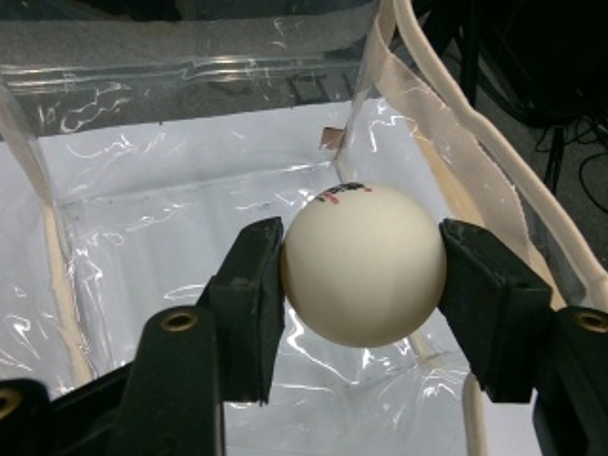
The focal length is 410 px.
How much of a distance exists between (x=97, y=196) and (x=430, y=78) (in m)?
0.271

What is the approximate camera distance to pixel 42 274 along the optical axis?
0.302 m

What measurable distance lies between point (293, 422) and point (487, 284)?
0.848ft

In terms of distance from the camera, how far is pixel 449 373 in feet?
1.080

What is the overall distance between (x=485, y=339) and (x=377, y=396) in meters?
0.263

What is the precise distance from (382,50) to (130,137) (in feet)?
0.775

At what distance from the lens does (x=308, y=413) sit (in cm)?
29.6

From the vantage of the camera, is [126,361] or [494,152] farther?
[126,361]

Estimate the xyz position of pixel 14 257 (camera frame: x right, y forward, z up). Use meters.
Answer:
(-0.205, 0.303, -0.021)

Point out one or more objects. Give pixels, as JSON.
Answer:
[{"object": "smooth white ball", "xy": [363, 263]}]

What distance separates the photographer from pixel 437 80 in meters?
0.174

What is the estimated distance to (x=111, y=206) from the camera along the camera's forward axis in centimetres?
33.4

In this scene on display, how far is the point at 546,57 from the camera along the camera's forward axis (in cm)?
128.4

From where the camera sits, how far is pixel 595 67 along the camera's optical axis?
119.9cm

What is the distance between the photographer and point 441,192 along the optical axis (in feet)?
1.330

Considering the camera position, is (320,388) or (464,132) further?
(320,388)

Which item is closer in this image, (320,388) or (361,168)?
(320,388)

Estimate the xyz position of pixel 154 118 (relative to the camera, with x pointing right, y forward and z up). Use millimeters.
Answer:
(-131, 372, 96)
